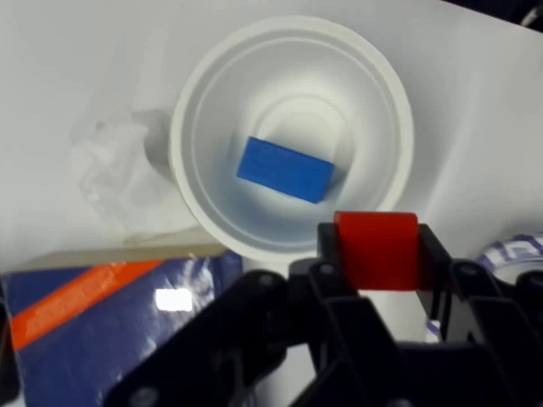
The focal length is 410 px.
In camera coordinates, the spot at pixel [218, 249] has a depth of three hundred fourteen millimetres.
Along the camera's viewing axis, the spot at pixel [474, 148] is two hundred eighty-six millimetres out.
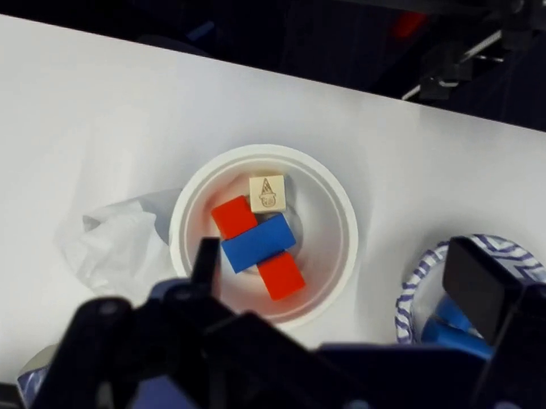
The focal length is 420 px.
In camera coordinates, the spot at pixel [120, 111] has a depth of three hundred ninety-three millimetres.
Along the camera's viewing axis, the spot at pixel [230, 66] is four hundred three millimetres out.
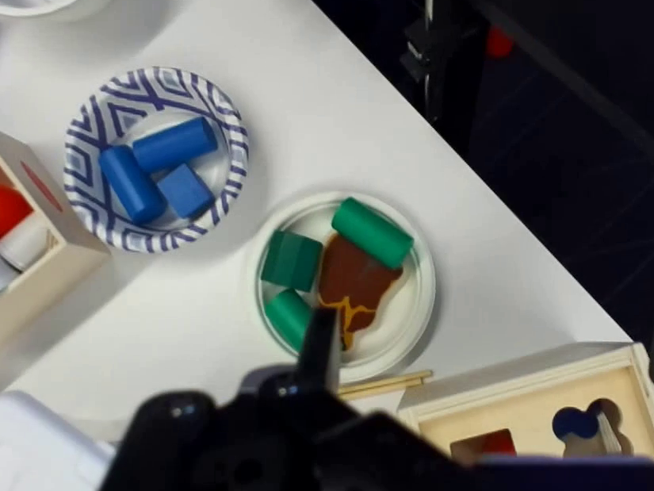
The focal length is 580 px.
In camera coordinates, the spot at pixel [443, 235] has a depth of four hundred sixty-six millimetres.
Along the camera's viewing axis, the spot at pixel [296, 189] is four hundred ninety-four millimetres out.
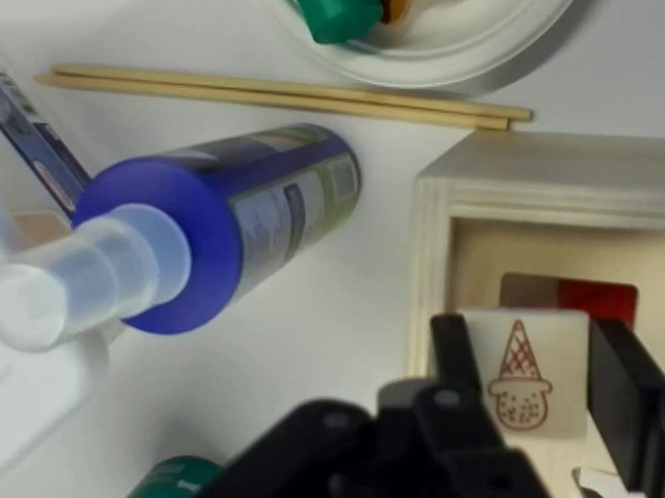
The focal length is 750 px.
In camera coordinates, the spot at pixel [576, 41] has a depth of two hundred ninety-eight millimetres.
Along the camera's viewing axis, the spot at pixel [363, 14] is two hundred ninety millimetres out.
